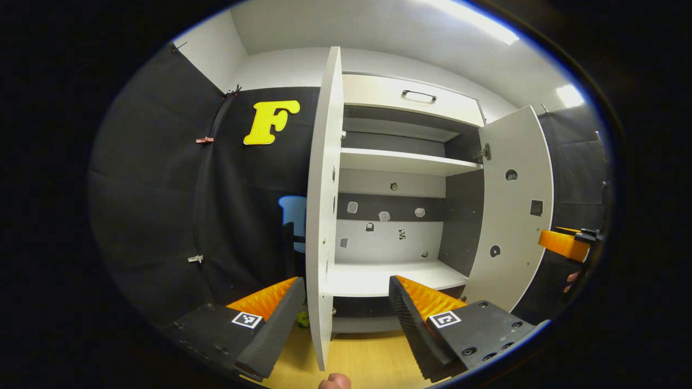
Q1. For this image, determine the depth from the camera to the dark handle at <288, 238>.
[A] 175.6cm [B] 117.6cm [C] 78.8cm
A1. C

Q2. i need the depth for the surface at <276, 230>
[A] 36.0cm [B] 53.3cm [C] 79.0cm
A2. C

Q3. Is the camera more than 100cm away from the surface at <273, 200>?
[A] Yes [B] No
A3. B

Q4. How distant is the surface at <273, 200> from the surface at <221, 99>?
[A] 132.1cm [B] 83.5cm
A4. B

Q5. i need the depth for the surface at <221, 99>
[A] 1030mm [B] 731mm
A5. B

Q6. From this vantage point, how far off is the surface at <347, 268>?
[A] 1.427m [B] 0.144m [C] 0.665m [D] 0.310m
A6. C

